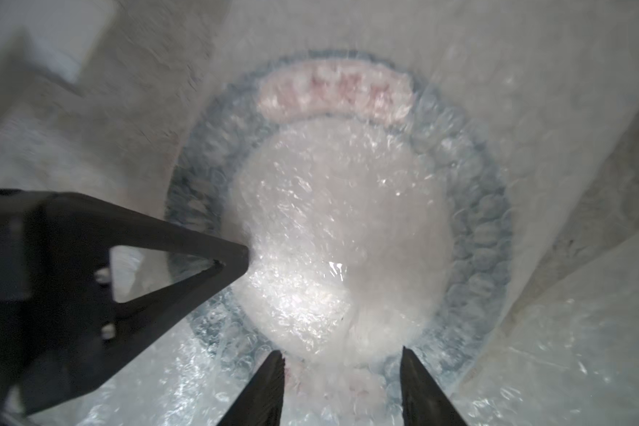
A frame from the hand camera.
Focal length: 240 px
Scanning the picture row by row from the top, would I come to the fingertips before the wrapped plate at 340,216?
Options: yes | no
no
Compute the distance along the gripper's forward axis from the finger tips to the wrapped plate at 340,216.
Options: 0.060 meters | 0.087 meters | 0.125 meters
0.060 meters
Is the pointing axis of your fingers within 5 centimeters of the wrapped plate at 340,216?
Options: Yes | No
Yes
